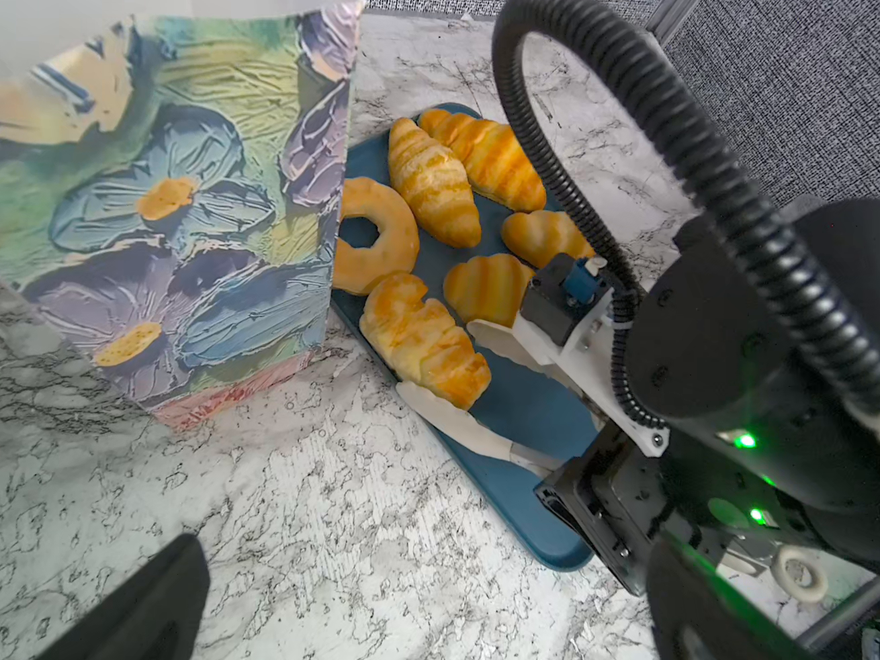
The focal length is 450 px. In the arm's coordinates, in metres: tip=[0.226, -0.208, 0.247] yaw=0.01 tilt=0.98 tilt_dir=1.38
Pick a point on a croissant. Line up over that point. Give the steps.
Croissant: at (425, 343)
Going straight down, the gripper lands at: (314, 558)
Gap right in the picture ≈ 0.063 m
Gap up in the picture ≈ 0.131 m
Picture right, in the arm's axes = (cos(yaw), sin(yaw)) = (cos(0.01), sin(0.01)) = (1.000, 0.010)
Picture up, in the arm's axes = (-sin(yaw), cos(yaw)) = (-0.010, 1.000)
Move = gap right * picture right + gap up * picture up = 0.063 * (1.000, 0.010) + 0.131 * (-0.010, 1.000) = (0.062, 0.132) m
Goal = tip + move = (0.226, -0.208) + (0.062, 0.132) = (0.288, -0.076) m
Distance to move = sqrt(0.062^2 + 0.132^2) = 0.146 m
Already lined up (within 0.02 m)? 0.146 >= 0.02, so no
